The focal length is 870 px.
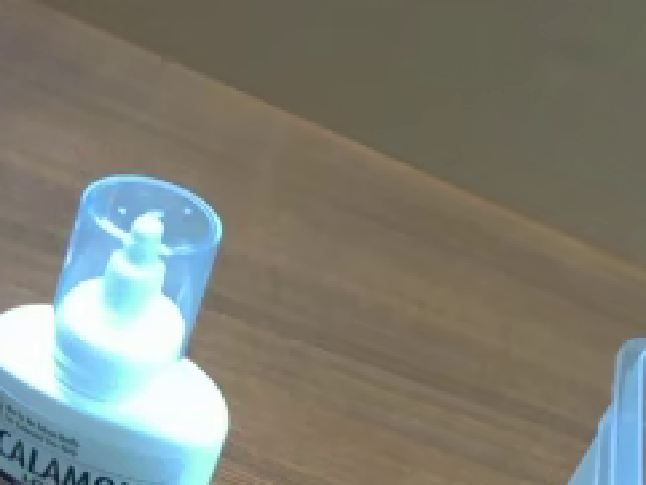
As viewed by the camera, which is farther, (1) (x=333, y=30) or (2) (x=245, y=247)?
(1) (x=333, y=30)

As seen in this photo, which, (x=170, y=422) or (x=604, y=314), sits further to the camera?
(x=604, y=314)

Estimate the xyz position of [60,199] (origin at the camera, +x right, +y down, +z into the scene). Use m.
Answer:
(-0.120, -0.019, 0.446)

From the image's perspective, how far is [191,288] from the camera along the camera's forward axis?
0.690 feet

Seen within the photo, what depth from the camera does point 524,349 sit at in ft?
1.535

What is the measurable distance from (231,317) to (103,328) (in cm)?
20.8

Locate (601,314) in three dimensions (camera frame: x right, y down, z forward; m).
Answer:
(0.176, 0.046, 0.532)

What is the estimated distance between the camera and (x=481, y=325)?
475 millimetres

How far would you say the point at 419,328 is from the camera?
452mm

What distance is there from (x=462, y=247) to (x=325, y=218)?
0.294 ft

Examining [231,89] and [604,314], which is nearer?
[604,314]

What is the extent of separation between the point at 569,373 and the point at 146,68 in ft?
1.111

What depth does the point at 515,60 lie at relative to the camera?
0.568 meters

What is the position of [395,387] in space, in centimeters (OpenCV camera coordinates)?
(3.4, 6.7, 40.4)

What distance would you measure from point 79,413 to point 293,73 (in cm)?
43.1

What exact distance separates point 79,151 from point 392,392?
0.698ft

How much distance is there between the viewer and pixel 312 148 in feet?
1.929

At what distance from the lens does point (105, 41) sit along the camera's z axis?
61.4 cm

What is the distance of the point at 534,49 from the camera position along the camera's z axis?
562 mm

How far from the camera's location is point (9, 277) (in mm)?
387

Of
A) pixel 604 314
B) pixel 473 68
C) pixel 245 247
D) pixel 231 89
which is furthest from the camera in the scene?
pixel 231 89

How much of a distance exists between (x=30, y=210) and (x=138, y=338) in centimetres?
24.7

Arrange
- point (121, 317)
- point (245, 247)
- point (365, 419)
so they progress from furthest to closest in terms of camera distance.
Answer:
point (245, 247) > point (365, 419) > point (121, 317)
